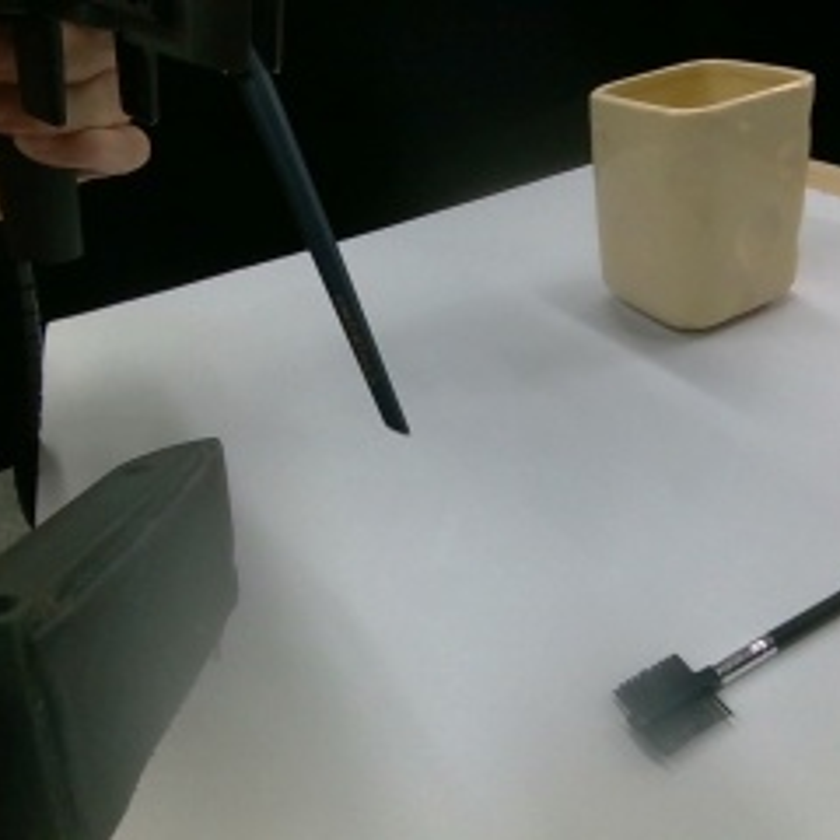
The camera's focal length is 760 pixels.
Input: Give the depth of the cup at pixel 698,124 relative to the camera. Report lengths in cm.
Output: 31.6 cm
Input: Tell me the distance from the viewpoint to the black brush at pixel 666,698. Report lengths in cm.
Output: 21.2 cm
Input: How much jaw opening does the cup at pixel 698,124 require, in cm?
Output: 9.7 cm
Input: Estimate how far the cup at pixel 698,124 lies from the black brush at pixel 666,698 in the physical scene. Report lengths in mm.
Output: 229 mm
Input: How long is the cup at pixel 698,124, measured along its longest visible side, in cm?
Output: 13.9 cm
